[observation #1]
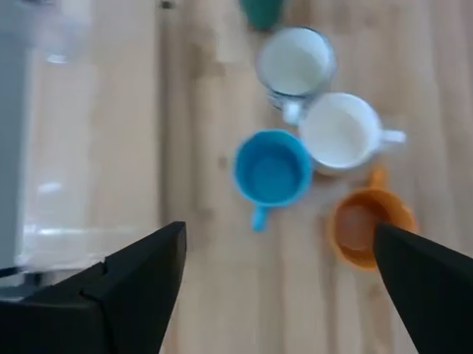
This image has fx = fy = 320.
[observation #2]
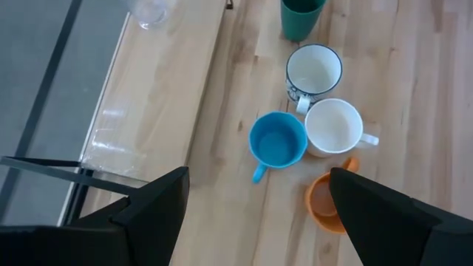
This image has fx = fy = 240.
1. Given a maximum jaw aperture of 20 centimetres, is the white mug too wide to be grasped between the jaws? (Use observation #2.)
No
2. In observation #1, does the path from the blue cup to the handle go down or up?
up
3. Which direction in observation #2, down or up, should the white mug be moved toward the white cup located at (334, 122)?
down
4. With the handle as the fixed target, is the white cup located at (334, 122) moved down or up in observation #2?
down
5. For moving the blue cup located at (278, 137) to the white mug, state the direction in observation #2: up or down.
up
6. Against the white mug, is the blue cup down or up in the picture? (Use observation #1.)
down
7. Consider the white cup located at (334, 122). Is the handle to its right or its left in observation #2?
left
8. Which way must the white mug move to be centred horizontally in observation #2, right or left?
left
